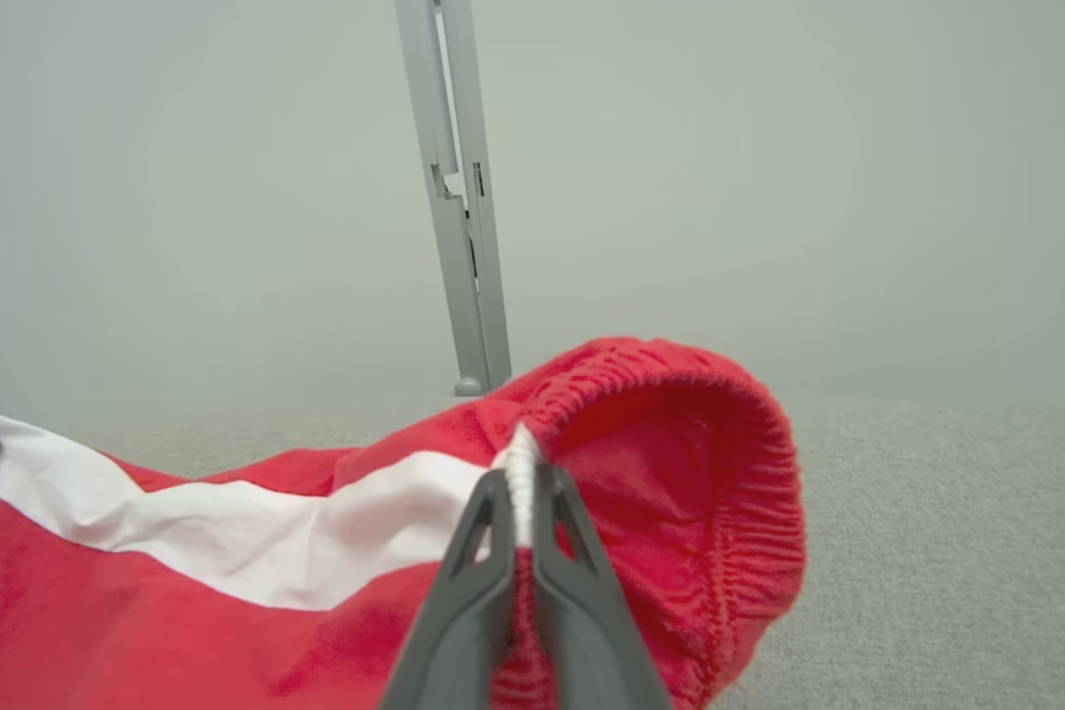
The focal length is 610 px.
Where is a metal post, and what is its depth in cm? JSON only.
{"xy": [460, 243], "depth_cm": 71.6}
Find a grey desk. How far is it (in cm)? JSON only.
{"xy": [1008, 637], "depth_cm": 23.3}
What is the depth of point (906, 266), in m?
0.61
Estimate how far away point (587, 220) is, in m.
0.67
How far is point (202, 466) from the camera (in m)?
0.41
